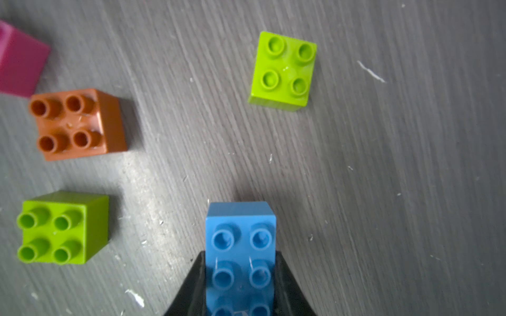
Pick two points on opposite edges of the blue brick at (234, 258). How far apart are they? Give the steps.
Physical size ≈ 2.9 cm
Opposite edges: (205, 258), (274, 258)
Apparent size = 274 − 205 = 69 px
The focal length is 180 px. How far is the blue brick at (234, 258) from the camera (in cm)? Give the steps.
Distance = focal length × physical size ÷ apparent size = 180 × 2.9 ÷ 69 = 7.6 cm
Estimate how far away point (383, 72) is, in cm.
11.8
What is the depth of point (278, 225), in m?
0.122
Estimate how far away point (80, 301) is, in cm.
11.8
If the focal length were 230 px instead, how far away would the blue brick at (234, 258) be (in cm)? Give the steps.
Distance = focal length × physical size ÷ apparent size = 230 × 2.9 ÷ 69 = 9.7 cm
